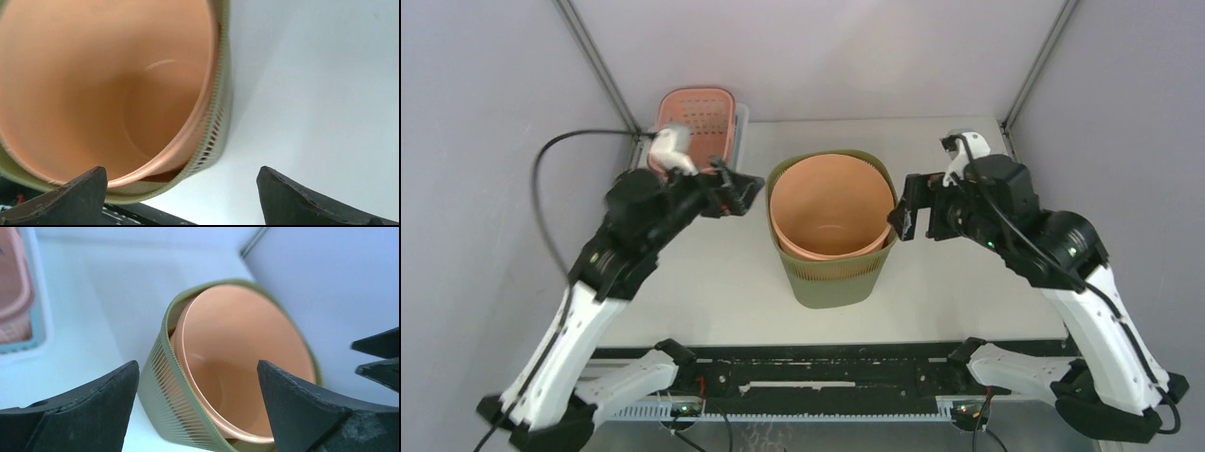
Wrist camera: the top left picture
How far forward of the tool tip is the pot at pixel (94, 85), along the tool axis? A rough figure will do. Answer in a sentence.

Counting only the direction the gripper points, the pot at pixel (94, 85) is ahead of the jaw tips by 23cm.

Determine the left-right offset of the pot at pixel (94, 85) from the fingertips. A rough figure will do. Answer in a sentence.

Measured sideways from the fingers, the position of the pot at pixel (94, 85) is 13cm left.

